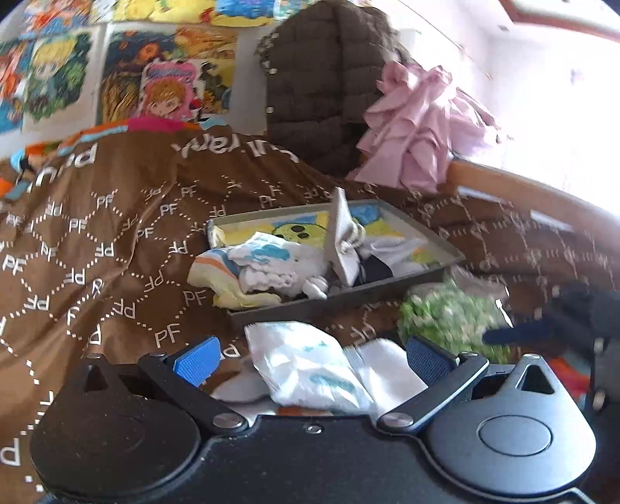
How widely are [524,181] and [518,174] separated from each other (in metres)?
0.03

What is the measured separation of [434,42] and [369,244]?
81.16 inches

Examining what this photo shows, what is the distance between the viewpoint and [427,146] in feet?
1.84

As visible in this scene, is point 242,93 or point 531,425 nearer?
point 531,425

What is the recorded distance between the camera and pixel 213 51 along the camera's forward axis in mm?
835

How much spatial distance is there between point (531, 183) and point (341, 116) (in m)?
0.54

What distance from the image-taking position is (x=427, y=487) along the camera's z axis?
0.04 meters

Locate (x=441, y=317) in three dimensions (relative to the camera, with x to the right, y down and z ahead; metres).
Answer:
(0.134, 0.052, 0.280)

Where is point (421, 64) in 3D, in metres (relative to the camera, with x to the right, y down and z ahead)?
(0.673, -1.263, 1.380)

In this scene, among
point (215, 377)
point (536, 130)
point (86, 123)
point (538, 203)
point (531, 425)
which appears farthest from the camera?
point (536, 130)

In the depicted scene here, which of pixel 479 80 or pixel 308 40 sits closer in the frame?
pixel 308 40

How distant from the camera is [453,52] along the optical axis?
64.03 inches

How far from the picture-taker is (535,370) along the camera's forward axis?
7.5 centimetres

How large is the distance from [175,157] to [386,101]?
523mm

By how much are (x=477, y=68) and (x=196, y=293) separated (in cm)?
297.5

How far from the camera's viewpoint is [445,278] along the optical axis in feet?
1.09

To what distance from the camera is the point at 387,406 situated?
185 mm

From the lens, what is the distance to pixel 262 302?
0.30 metres

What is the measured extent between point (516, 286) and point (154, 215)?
593mm

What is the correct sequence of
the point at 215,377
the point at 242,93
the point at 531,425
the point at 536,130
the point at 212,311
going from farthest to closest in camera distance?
1. the point at 536,130
2. the point at 242,93
3. the point at 212,311
4. the point at 215,377
5. the point at 531,425

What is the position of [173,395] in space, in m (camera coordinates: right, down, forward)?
(-0.038, 0.035, 0.067)

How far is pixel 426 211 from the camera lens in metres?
0.51

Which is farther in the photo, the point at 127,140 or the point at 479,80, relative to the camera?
the point at 479,80
